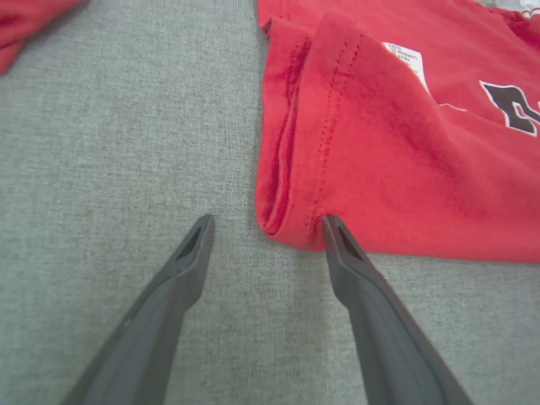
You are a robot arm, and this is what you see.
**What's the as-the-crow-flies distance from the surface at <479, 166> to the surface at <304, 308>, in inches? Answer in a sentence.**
A straight line from the surface at <479, 166> to the surface at <304, 308> would be 4.0 inches long.

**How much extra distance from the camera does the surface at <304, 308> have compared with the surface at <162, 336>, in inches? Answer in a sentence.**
The surface at <304, 308> is more remote from the camera than the surface at <162, 336> by 1.3 inches.

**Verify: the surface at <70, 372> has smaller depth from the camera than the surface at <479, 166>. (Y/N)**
Y

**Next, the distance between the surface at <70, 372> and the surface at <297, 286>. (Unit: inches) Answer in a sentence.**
Measured point to point, the surface at <70, 372> and the surface at <297, 286> are 2.8 inches apart.

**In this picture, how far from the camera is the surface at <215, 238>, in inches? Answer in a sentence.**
From the viewpoint of this photo, the surface at <215, 238> is 3.8 inches away.

